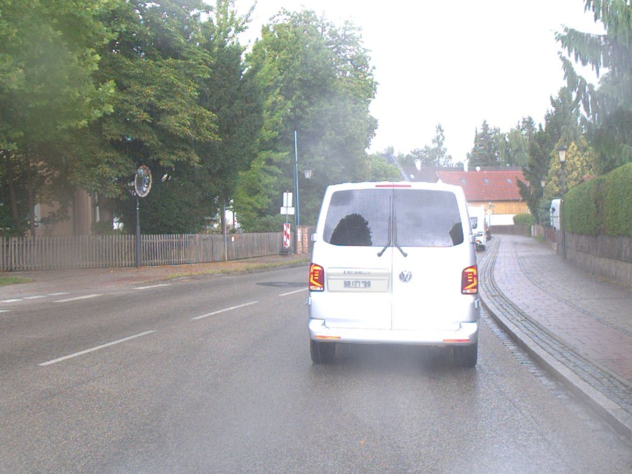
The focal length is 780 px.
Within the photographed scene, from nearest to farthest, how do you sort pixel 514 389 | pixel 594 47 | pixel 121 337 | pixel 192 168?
1. pixel 514 389
2. pixel 121 337
3. pixel 594 47
4. pixel 192 168

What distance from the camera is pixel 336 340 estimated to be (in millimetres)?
7930

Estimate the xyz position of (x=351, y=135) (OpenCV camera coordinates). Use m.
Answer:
(2.06, -5.63, 45.10)

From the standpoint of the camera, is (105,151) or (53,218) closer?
(105,151)

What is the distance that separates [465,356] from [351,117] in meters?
40.8

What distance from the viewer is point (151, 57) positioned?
25067 millimetres

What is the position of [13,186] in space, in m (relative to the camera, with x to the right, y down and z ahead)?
(-9.31, -1.47, 24.11)

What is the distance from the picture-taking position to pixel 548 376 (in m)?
7.92

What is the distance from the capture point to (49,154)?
2185cm

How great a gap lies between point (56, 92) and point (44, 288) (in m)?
4.55

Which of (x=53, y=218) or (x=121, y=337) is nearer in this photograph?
(x=121, y=337)

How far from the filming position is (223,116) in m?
26.5

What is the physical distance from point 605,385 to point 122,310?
30.6 ft

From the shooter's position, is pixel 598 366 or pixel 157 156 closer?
pixel 598 366

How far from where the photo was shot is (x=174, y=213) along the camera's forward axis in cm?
2650

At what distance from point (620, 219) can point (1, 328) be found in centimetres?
1328

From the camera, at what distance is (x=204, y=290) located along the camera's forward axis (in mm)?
17912

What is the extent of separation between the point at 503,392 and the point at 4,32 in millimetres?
13471

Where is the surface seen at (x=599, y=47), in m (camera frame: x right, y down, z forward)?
(7.29, -4.64, 19.85)

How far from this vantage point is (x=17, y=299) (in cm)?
1608

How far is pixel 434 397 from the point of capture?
25.3 feet

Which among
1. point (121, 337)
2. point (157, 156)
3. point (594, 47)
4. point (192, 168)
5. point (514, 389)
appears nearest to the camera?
point (514, 389)

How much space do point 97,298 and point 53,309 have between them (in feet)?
6.83
